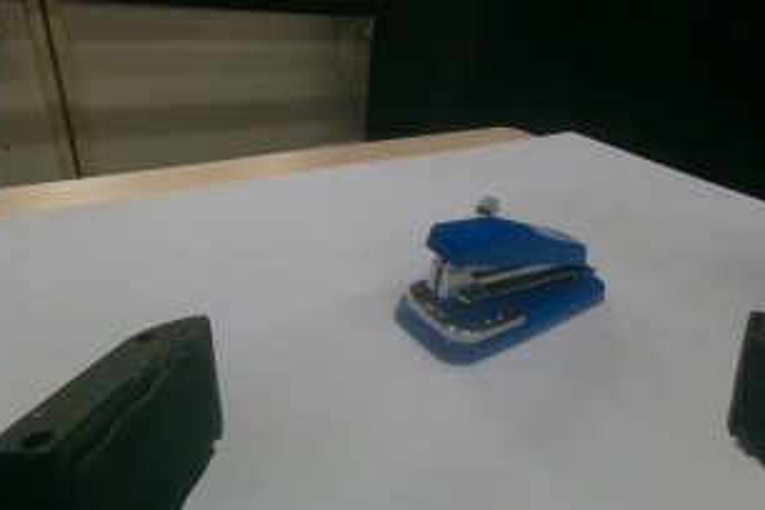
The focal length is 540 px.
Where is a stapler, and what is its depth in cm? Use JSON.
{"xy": [511, 281], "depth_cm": 29.7}
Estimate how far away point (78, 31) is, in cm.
120.3
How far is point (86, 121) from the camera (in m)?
1.294
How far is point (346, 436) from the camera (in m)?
0.224
